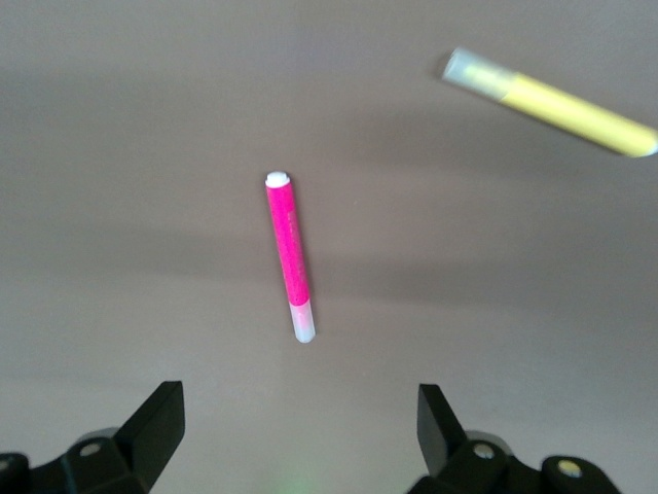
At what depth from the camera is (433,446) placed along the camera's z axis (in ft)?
0.414

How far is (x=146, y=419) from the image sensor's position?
0.121 metres

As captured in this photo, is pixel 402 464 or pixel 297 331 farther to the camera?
pixel 402 464

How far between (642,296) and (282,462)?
0.344 metres

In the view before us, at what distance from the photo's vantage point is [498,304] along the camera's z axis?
29.0 cm

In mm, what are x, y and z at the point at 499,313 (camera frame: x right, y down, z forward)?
(124, 48, 294)

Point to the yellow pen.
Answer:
(551, 100)

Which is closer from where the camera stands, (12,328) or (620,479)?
(12,328)

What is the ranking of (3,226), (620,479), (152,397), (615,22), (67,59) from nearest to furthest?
(152,397)
(615,22)
(67,59)
(3,226)
(620,479)

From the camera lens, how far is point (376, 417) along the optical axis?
1.164ft

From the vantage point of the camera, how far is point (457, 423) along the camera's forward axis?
0.392 feet

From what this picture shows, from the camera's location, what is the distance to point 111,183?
0.850 feet

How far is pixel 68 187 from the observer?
0.262 metres

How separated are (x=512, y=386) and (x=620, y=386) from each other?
8.7 cm

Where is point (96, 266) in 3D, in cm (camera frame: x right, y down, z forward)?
(-17.3, 1.3, 29.1)

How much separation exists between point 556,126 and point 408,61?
3.67 inches

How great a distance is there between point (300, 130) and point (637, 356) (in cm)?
30.8

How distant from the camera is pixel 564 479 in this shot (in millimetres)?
93
